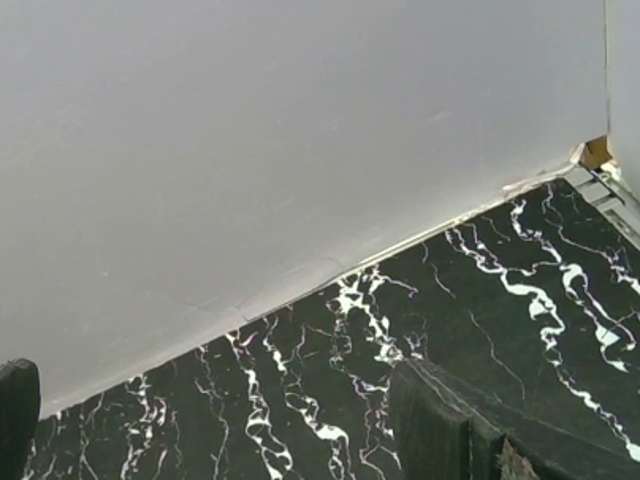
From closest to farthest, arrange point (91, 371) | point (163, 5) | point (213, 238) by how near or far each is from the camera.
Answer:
point (163, 5) < point (213, 238) < point (91, 371)

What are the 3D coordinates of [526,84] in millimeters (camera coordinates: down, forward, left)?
(-148, 644, -198)

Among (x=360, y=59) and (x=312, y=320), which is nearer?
(x=360, y=59)

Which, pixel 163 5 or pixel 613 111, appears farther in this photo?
pixel 613 111

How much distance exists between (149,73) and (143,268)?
20.6cm

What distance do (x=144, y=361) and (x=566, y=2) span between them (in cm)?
55.4

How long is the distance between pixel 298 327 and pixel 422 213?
0.18 meters

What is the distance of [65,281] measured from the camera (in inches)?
24.64

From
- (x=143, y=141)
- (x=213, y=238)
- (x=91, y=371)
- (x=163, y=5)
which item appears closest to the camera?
(x=163, y=5)

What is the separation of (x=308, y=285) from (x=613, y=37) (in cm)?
37.2

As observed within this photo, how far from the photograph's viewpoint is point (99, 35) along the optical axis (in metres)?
0.51

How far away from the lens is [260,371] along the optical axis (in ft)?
2.08

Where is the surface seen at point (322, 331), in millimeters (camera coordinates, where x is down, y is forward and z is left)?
(95, 643, -2)

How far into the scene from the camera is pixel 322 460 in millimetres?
536

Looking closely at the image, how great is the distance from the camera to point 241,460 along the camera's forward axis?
0.56 metres

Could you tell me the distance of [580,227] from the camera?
0.63 metres

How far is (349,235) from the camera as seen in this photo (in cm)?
68.8

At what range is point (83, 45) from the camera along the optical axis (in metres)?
0.51

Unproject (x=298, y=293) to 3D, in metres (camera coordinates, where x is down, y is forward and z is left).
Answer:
(0.060, 0.691, 0.025)

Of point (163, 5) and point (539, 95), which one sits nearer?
point (163, 5)

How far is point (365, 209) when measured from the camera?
675mm

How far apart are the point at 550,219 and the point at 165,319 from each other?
416 millimetres

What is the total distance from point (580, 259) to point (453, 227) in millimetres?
133
